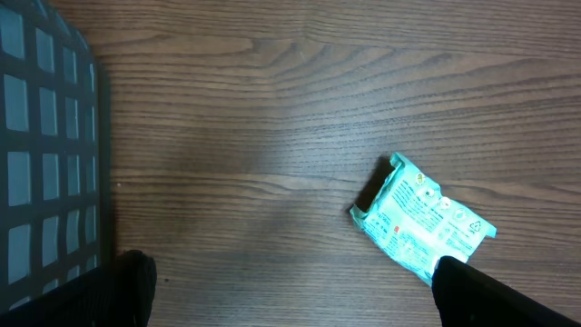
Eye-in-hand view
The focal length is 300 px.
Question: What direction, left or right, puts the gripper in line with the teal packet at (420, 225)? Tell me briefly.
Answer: Confirmed: right.

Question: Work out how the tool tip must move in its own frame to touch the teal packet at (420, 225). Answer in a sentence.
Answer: It's 11.1 cm right, 8.4 cm down and 13.2 cm forward.

